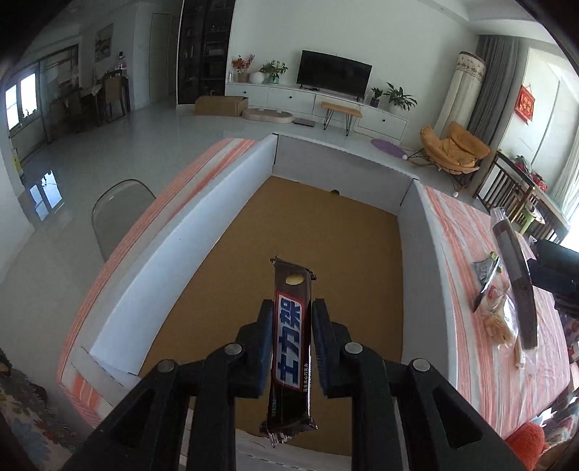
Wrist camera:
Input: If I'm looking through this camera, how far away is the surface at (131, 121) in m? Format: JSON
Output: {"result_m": 2.279}
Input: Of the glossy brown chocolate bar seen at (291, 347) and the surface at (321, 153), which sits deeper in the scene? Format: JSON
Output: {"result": "surface at (321, 153)"}
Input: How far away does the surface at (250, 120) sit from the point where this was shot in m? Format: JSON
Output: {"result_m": 2.286}
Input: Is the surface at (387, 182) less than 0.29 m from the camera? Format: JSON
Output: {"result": false}
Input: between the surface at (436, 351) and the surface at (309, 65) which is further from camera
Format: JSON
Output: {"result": "surface at (309, 65)"}
